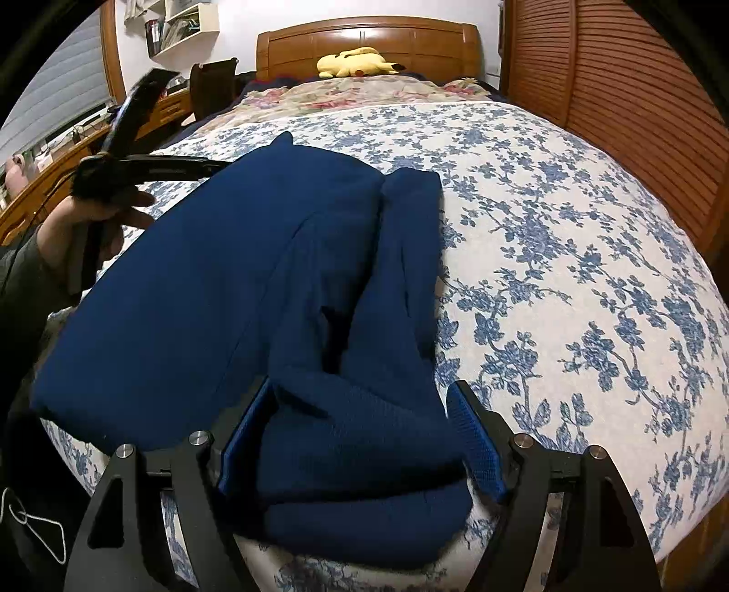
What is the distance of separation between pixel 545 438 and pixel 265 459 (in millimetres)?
126

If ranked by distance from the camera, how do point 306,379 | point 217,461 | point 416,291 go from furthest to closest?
1. point 416,291
2. point 306,379
3. point 217,461

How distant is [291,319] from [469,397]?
0.088 metres

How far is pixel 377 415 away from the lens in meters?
0.094

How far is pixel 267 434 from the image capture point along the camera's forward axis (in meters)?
0.095

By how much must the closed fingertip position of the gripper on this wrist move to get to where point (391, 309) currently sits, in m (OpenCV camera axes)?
(0.014, -0.036, 0.018)

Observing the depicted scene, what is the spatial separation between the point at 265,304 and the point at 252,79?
1.977 meters

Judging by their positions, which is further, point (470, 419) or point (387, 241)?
point (387, 241)

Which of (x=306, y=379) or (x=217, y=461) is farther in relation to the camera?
(x=306, y=379)

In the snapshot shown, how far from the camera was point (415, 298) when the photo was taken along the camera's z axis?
6.23 inches

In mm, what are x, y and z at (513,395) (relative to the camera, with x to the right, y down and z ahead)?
(79, 46, 128)

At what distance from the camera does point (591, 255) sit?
0.194 metres

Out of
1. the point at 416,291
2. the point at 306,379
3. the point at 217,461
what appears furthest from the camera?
the point at 416,291

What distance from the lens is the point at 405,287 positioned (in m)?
0.162

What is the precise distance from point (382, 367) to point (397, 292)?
47 millimetres

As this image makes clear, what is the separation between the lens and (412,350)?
13.1 centimetres

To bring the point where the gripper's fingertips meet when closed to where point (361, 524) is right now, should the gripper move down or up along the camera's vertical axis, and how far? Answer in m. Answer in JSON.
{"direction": "down", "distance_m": 0.035}

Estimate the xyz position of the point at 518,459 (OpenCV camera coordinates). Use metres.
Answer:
(0.046, 0.045, 0.065)

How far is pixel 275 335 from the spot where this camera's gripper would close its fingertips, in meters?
0.049

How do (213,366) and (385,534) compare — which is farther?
(213,366)

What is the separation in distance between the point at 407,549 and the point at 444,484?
3.0cm

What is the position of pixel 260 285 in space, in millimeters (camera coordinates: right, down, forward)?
(-58, -13, 154)

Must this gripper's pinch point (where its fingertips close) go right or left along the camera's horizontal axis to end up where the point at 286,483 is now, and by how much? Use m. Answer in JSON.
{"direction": "left", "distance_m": 0.027}

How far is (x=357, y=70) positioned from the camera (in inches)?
43.39

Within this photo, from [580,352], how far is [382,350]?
0.416ft

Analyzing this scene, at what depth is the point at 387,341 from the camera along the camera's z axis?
0.442ft

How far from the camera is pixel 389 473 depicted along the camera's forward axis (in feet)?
0.277
